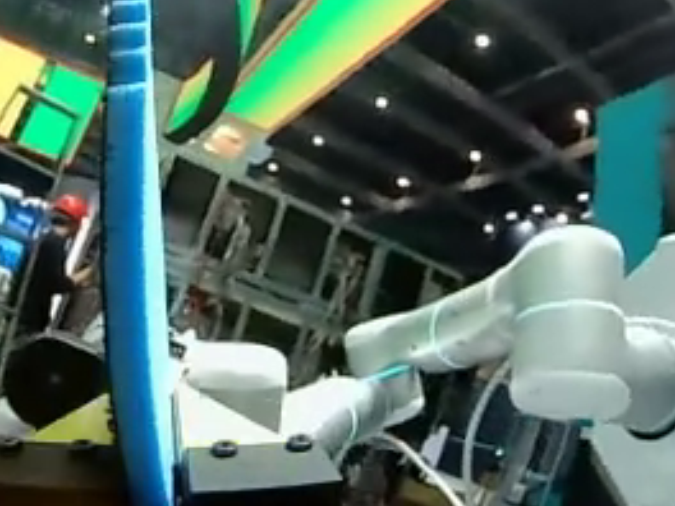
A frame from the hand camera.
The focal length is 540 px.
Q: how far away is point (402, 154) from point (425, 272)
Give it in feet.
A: 15.3 feet
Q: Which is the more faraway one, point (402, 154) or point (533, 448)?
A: Point (402, 154)
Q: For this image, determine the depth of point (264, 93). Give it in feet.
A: 19.6 feet
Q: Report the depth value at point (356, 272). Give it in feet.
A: 8.7 feet
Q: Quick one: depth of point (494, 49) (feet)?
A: 18.1 feet
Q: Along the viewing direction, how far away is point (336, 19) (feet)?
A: 15.8 feet
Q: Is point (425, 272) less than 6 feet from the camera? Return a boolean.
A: False
